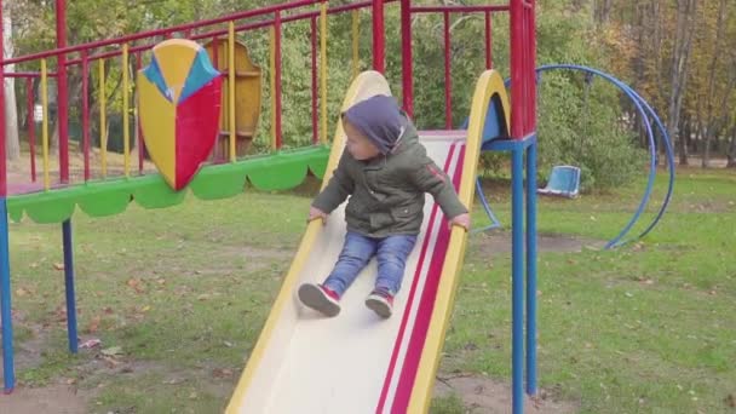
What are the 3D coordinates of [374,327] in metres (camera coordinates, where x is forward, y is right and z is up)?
(3.74, 0.03, -0.49)

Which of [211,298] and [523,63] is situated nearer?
[523,63]

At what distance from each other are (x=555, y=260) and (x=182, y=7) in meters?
20.0

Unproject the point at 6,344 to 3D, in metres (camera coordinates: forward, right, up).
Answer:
(5.43, -2.11, -0.80)

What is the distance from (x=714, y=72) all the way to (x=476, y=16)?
1524cm

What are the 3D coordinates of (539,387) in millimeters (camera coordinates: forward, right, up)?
(5453, 1006, -1062)

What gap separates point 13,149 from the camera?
21.1 metres

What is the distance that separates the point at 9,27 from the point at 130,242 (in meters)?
13.1

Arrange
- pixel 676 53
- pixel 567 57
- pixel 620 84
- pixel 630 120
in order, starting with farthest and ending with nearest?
1. pixel 630 120
2. pixel 676 53
3. pixel 567 57
4. pixel 620 84

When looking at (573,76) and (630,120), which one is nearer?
(573,76)

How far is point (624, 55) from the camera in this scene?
101 ft

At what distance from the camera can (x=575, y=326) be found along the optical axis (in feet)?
22.4

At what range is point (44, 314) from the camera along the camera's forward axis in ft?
24.9

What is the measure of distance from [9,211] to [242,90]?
1589 mm

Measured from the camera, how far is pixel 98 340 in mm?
6590

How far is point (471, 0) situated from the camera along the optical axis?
60.4ft

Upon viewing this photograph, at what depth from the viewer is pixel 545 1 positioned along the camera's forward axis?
18.7 m

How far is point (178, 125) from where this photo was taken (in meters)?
4.33

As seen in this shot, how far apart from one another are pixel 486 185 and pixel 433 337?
1731 centimetres

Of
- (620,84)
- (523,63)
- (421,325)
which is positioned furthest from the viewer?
(620,84)

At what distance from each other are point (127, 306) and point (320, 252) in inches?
159

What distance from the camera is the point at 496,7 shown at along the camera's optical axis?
5.86 m

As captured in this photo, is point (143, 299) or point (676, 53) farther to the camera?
point (676, 53)
